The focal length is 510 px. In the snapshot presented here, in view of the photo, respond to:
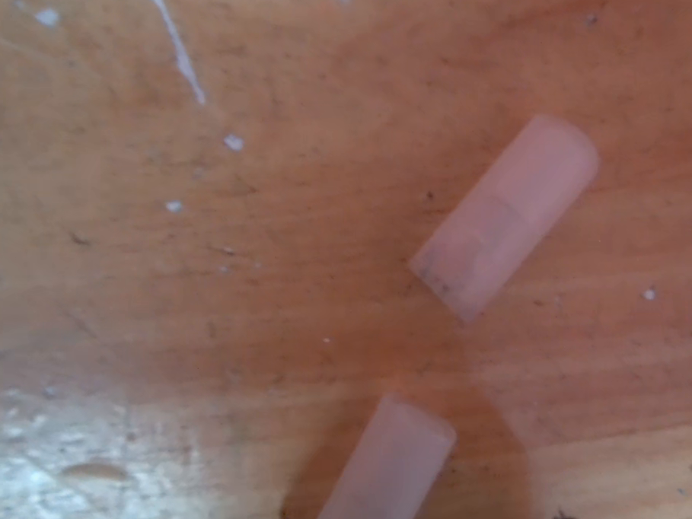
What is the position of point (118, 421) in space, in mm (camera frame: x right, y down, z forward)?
(-40, 27, 99)

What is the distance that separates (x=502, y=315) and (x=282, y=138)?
0.05m

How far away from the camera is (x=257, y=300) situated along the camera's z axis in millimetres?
98

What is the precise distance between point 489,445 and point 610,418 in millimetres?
26

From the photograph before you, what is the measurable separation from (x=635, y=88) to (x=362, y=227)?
0.06 metres

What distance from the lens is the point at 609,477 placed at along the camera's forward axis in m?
0.10

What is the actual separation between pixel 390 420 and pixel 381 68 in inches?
2.45

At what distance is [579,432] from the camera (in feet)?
0.33

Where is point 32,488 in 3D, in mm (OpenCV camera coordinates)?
(-54, 38, 100)

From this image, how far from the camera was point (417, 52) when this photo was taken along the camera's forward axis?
0.09m

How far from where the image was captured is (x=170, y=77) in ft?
0.31

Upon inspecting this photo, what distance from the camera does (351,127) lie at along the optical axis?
0.10 meters

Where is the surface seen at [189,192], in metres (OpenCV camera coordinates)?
(-0.027, -0.011, 0.096)

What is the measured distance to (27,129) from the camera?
0.10 meters

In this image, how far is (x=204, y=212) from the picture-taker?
0.10 metres

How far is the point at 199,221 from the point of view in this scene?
0.317 feet

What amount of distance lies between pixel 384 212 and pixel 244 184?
2.5 cm

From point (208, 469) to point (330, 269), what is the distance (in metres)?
0.04
